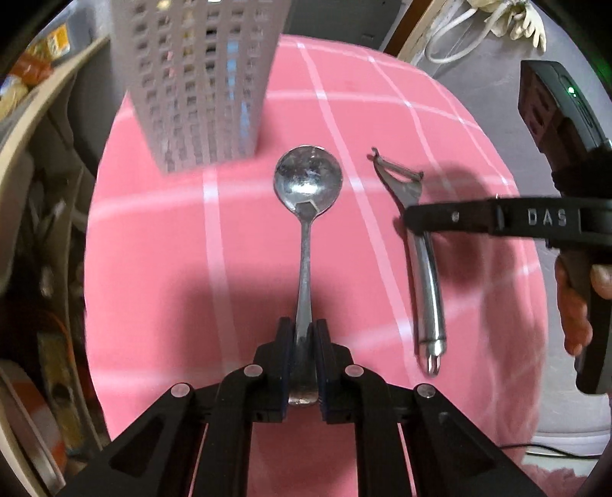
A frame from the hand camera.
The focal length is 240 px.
Looking at this photo, what's the depth of the surface at x=224, y=342, in inches? Number only.
Answer:
4.3
The surface at x=362, y=247 is further than the pink checked cloth at x=160, y=245 by how much, in inches? Number only.
Answer:
1.0
What depth would a depth sensor at the camera report for the surface at x=381, y=109, in inches? Number only.
Answer:
7.1
How far apart, point to point, are the surface at x=292, y=273 and the pink checked cloth at x=160, y=245, in inches? Number only.
Answer:
3.0
